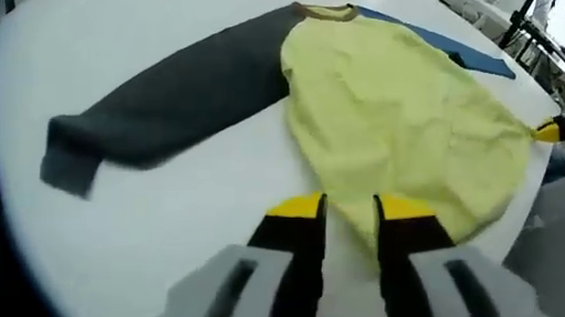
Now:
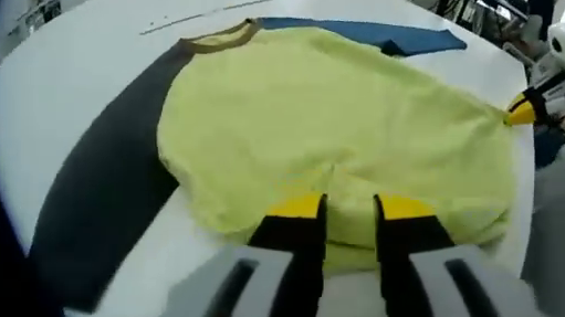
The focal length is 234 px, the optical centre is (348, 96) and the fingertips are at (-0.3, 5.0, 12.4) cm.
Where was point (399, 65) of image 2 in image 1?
[460, 71]
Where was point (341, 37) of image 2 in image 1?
[421, 38]
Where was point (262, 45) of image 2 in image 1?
[360, 27]
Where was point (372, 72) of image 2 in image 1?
[439, 70]
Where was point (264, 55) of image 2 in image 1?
[361, 34]
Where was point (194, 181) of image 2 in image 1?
[299, 97]
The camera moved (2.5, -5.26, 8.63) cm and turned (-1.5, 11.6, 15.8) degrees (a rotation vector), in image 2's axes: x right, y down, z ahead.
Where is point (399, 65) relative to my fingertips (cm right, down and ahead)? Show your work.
In image 1: (460, 71)
Lens distortion: too large to triangulate
Depth ≈ 31.9 cm
Right of the camera ≈ 7.2 cm
Down from the camera ≈ -4.4 cm
Offset = (right, down, depth) - fingertips = (7.2, -4.4, 31.9) - (-0.3, 5.0, 12.4) = (7.5, -9.4, 19.5) cm
Is that point where the fingertips would close? no
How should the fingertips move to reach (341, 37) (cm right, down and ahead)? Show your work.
In image 1: (421, 38)
Lens distortion: too large to triangulate
Depth ≈ 34.0 cm
Right of the camera ≈ -1.1 cm
Down from the camera ≈ -8.9 cm
Offset = (right, down, depth) - fingertips = (-1.1, -8.9, 34.0) - (-0.3, 5.0, 12.4) = (-0.8, -13.9, 21.6) cm
Is that point where the fingertips would close? no
